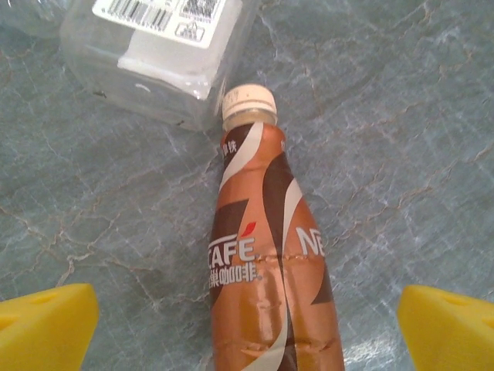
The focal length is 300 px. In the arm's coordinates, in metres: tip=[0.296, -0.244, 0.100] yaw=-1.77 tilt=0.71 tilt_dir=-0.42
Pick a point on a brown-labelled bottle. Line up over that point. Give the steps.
Brown-labelled bottle: at (273, 311)
Spot straight below the gripper: (233, 289)
Gap right in the picture: about 0.015 m
Gap up in the picture: about -0.008 m
Picture right, in the arm's axes = (cos(yaw), sin(yaw)) = (cos(-1.77), sin(-1.77)) = (-0.198, -0.980)
Picture up, in the arm's axes = (-sin(yaw), cos(yaw)) = (0.980, -0.198)
Move = gap right * picture right + gap up * picture up = 0.015 * (-0.198, -0.980) + (-0.008) * (0.980, -0.198) = (-0.011, -0.013) m
Target = tip + move = (0.296, -0.244) + (-0.011, -0.013) = (0.285, -0.257) m
Length of the move = sqrt((-0.011)^2 + (-0.013)^2) = 0.017 m
Lined up already (within 0.02 m)? 0.017 < 0.02, so yes
